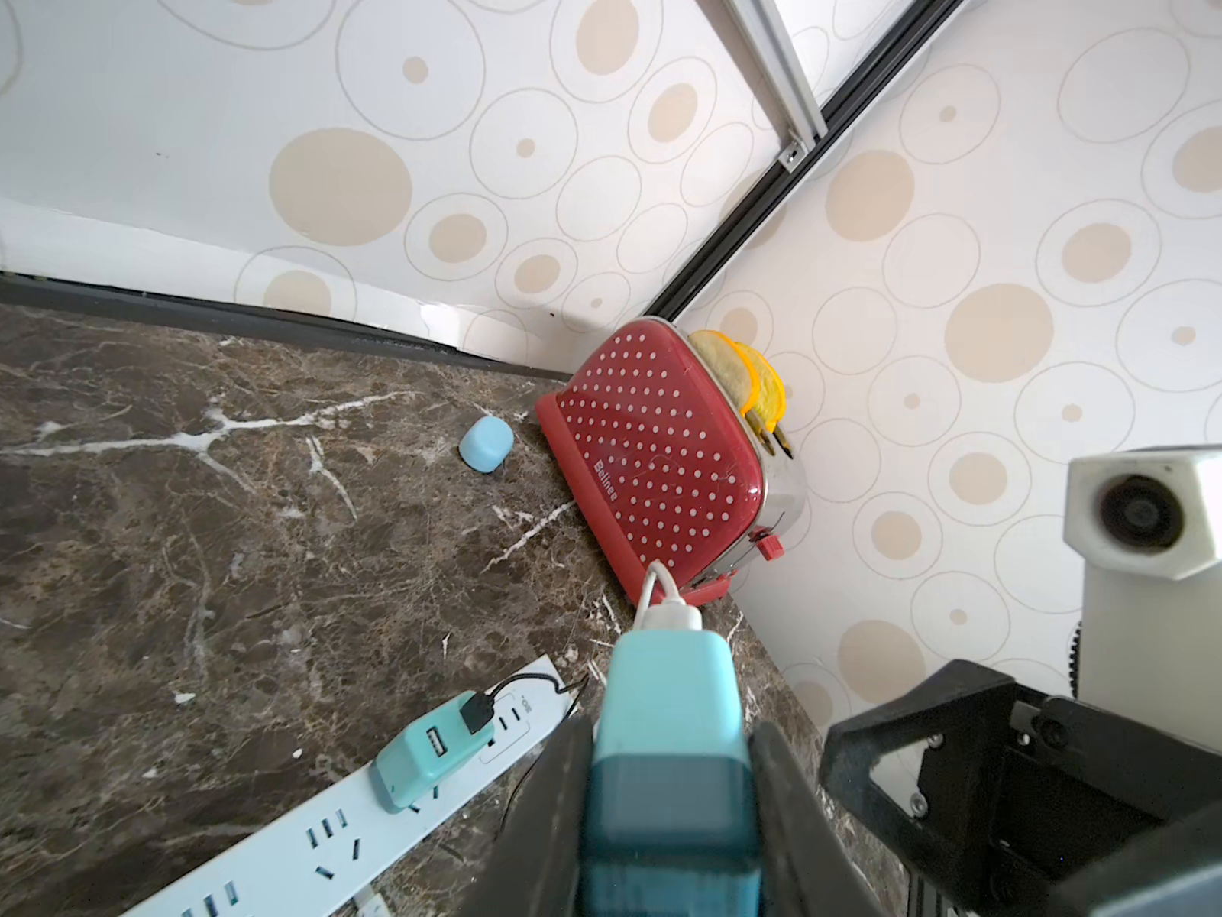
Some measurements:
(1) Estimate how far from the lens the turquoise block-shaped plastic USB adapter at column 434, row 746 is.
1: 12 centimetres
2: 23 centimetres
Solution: 2
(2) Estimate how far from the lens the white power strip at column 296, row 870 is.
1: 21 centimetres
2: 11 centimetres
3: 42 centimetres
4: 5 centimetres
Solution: 1
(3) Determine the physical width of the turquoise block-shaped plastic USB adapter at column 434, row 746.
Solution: 3 centimetres
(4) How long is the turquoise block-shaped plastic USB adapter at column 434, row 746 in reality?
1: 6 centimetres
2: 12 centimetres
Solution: 1
